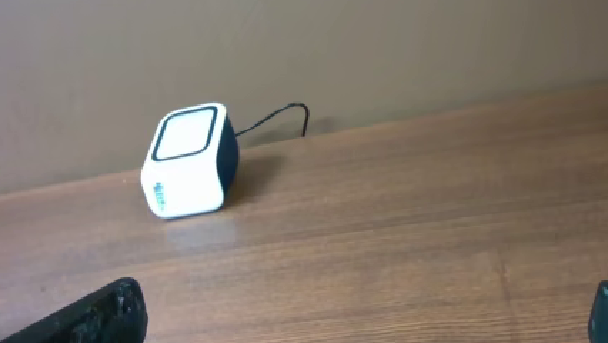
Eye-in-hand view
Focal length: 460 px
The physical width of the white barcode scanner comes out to 4 inches.
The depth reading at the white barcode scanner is 20 inches.
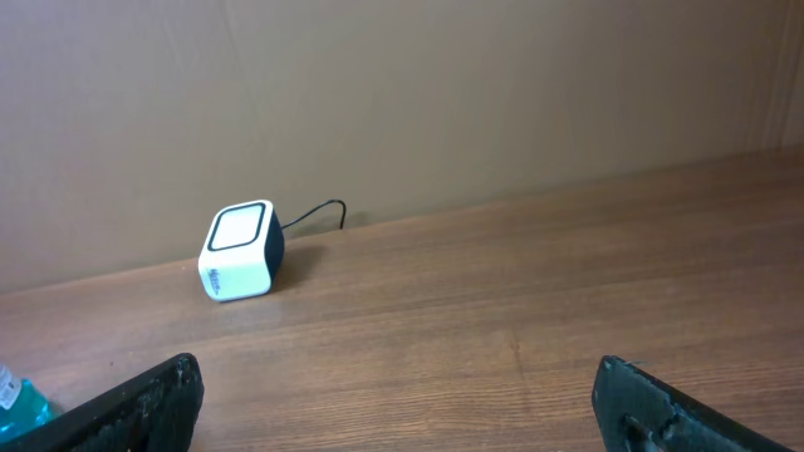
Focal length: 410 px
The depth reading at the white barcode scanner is 20 inches.
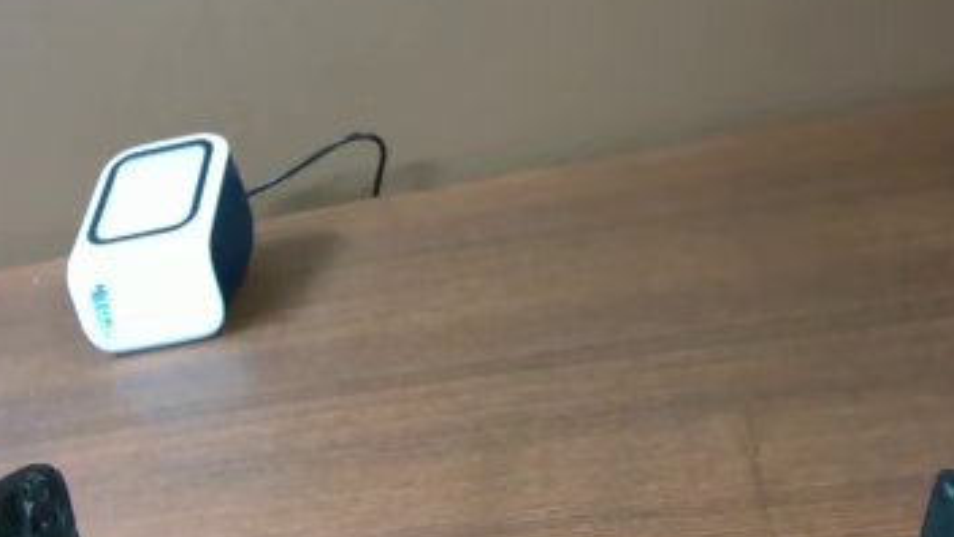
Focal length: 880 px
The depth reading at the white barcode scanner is 20 inches.
